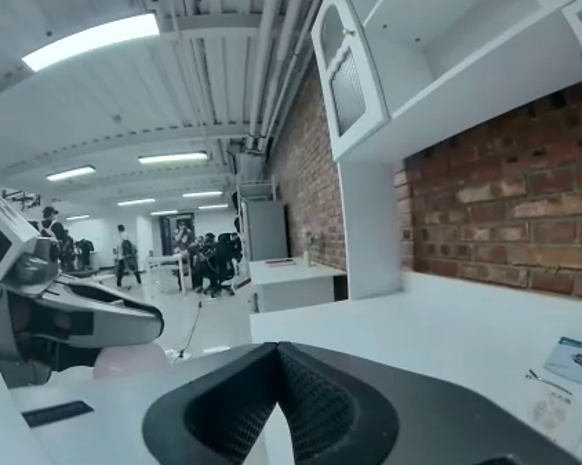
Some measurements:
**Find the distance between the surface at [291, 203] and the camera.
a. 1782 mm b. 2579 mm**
b. 2579 mm

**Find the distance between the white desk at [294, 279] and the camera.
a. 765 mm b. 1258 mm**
b. 1258 mm

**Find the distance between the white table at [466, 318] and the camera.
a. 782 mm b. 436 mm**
b. 436 mm

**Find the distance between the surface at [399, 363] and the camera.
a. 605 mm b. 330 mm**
b. 330 mm

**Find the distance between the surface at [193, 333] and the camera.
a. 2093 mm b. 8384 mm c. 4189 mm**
a. 2093 mm

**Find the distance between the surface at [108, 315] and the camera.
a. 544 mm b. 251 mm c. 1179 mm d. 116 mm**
d. 116 mm

